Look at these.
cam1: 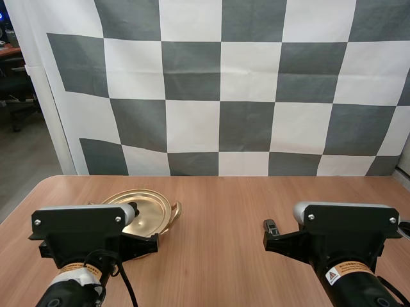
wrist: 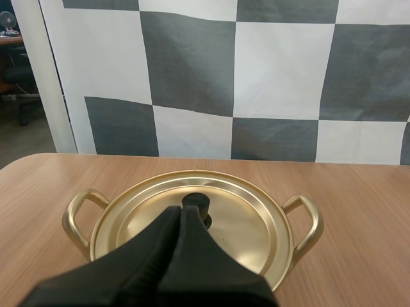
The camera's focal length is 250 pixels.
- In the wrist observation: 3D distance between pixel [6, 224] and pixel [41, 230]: 5.2 centimetres.
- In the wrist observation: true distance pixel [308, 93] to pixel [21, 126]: 285.4 centimetres.
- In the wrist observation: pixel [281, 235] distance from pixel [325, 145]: 30.0 centimetres.
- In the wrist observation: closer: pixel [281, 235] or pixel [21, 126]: Pixel [281, 235].
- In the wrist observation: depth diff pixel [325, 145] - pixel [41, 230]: 15.1 centimetres.
